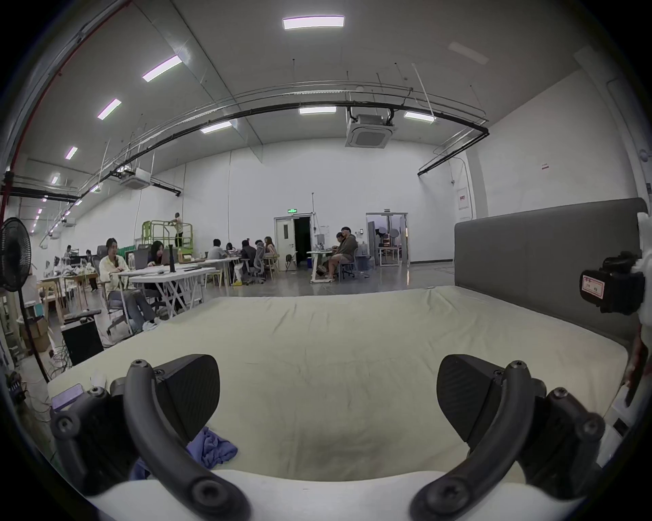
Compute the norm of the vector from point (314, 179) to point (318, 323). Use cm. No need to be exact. 693cm
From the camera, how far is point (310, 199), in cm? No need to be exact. 696cm
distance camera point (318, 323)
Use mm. 873mm
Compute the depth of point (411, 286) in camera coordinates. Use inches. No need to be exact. 143in
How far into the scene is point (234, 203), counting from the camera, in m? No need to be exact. 6.87m
